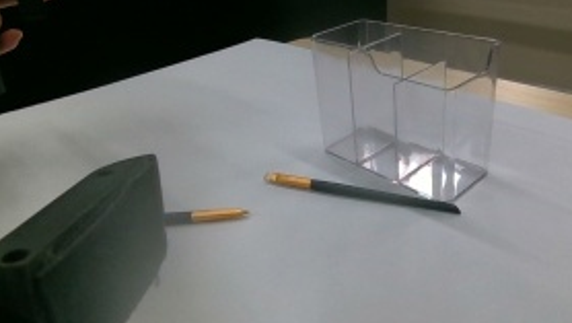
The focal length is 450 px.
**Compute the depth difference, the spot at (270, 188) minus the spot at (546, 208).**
Compared with the spot at (546, 208), the spot at (270, 188) is farther from the lens by 0.070 m.

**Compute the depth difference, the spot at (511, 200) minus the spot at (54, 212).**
Compared with the spot at (54, 212), the spot at (511, 200) is farther from the lens by 0.222 m.

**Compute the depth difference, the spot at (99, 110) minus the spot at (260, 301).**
Compared with the spot at (260, 301), the spot at (99, 110) is farther from the lens by 0.288 m.

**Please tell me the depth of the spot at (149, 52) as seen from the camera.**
The depth at the spot at (149, 52) is 0.976 m.

